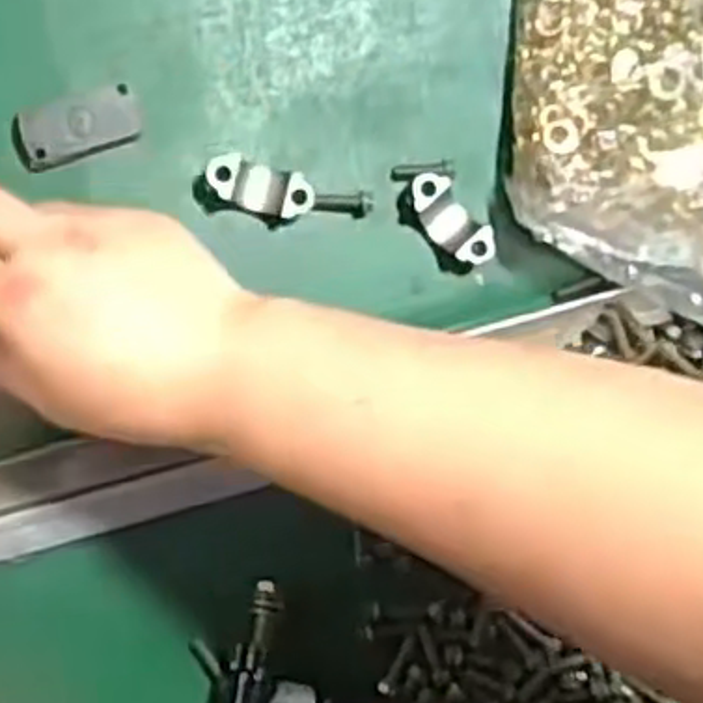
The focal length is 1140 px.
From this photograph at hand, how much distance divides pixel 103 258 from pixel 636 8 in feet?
0.81

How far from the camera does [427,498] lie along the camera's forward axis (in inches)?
12.93

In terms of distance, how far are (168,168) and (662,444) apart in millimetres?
231

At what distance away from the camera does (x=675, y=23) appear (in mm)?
469

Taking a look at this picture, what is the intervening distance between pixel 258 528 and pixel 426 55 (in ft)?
0.69

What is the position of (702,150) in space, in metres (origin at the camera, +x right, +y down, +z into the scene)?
(0.137, -0.081, 0.467)

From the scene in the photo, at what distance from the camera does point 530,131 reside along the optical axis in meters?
0.47

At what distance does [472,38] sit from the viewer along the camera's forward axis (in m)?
0.49

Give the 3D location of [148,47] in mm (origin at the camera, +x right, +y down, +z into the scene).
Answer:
(-82, -123, 445)

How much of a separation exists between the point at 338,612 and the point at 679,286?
192 mm

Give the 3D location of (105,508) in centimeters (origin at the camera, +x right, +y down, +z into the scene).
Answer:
(-9.7, 6.1, 44.6)

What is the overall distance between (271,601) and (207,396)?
0.473 ft

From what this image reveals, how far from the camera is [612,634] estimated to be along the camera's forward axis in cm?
30.9

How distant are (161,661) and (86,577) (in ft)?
0.15

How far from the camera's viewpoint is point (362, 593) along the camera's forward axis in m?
0.48

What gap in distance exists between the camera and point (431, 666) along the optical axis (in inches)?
19.33

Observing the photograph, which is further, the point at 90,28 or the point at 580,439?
the point at 90,28

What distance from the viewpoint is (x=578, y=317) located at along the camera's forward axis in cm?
49.4

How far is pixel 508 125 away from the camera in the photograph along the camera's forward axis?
48.7 centimetres
